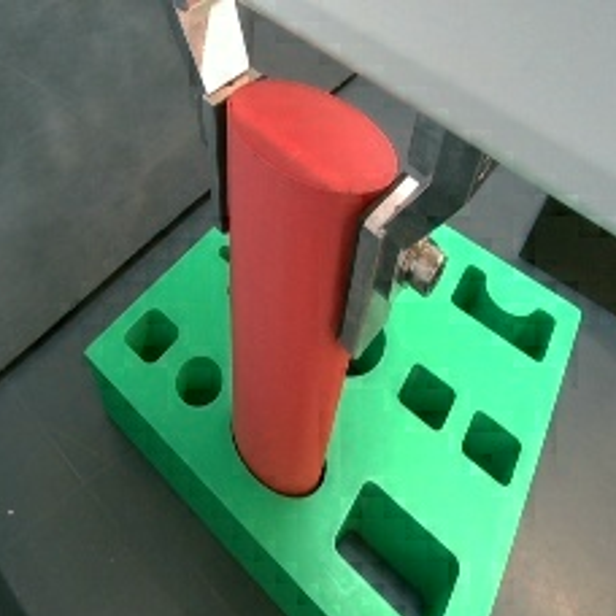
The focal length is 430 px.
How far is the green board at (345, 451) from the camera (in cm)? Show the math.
Physical span: about 24.4 cm
Endpoints: (236, 552), (530, 281)
Span in the image = sqrt((530 - 236)^2 + (552 - 281)^2) = 400 px
Depth = focal length * physical span / span in the image = 430 * 24.4 / 400 = 26.2 cm
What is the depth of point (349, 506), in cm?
21.3
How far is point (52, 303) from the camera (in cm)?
32.0
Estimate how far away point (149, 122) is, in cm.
36.5
